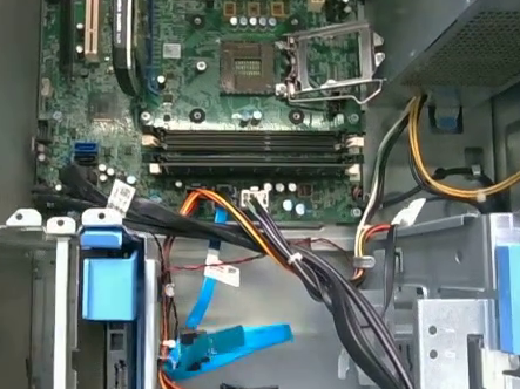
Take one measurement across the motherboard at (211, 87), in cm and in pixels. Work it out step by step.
Actual size: about 24.8 cm
Edges: (40, 87), (377, 87)
Size in the image = 377 - 40 = 337 px
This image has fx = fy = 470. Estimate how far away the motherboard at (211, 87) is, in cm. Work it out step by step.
Distance = focal length * actual size / size in the image = 470 * 24.8 / 337 = 34.6 cm
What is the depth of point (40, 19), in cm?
35.7
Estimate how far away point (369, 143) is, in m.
0.359
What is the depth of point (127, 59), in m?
0.284
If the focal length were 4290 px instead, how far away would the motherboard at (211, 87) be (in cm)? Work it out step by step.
Distance = focal length * actual size / size in the image = 4290 * 24.8 / 337 = 315.7 cm
